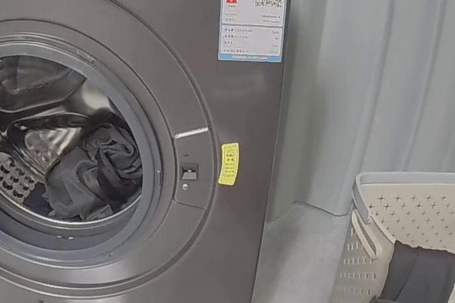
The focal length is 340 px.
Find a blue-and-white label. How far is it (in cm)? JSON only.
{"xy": [255, 6], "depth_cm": 33.0}
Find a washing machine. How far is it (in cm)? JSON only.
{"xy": [248, 237], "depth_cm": 44.6}
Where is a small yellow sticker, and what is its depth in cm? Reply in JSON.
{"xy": [229, 161], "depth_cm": 39.8}
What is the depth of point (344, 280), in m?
0.64
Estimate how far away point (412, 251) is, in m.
0.43
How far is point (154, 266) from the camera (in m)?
0.47
